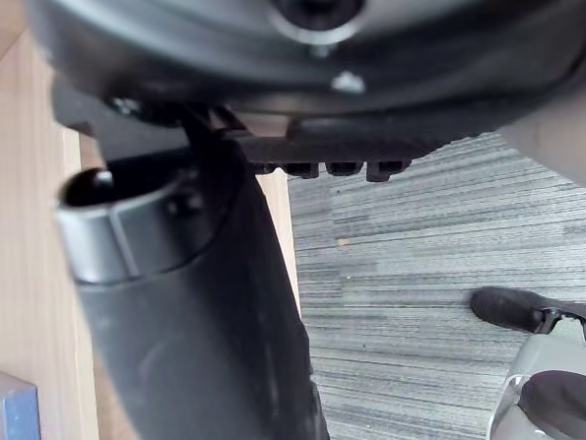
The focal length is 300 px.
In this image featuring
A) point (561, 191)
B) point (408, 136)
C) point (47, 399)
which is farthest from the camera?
point (561, 191)

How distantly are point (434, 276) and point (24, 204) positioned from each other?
64.6cm

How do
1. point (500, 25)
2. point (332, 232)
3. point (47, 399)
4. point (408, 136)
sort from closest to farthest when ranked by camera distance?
point (500, 25) → point (408, 136) → point (47, 399) → point (332, 232)

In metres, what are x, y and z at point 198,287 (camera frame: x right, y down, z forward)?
(-0.014, 0.010, 0.043)

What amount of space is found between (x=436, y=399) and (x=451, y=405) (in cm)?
2.6

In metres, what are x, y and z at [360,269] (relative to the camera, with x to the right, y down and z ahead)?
(0.148, 0.108, 0.631)

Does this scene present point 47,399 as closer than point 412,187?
Yes

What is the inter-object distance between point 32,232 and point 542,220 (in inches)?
29.13

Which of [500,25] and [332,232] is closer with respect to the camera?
[500,25]

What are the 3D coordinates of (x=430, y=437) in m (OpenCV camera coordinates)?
(0.268, 0.423, 0.548)

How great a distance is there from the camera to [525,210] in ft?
1.627

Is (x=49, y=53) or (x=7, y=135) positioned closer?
(x=49, y=53)

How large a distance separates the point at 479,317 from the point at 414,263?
144mm

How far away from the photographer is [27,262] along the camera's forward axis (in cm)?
36.4

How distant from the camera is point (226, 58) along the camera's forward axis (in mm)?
42

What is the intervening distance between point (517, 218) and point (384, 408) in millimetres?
453

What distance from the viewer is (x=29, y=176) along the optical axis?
35.6 centimetres

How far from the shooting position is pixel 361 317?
0.626 m

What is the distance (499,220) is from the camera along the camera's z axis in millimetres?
514

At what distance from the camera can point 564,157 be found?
0.222 ft

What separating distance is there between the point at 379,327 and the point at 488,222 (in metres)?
0.291

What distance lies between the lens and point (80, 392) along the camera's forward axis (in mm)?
317

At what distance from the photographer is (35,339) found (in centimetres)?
35.3
